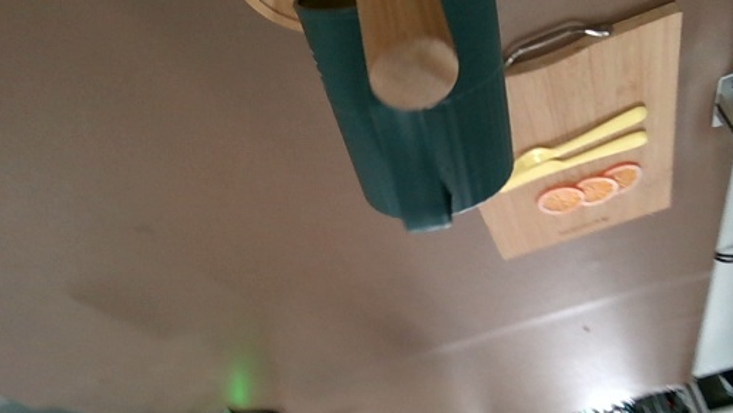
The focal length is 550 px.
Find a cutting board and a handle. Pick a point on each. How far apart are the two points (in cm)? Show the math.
Cutting board: at (568, 90), depth ≈ 53.6 cm
Handle: at (634, 116), depth ≈ 57.4 cm
Gap across the image ≈ 8.0 cm
Depth gap = 57.4 − 53.6 = 3.8 cm
Distance = √(gap across the image² + depth gap²) = √(8.0² + 3.8²) = 8.9 cm
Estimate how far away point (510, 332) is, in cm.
105.8
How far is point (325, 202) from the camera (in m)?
0.642
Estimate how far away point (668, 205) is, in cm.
74.8
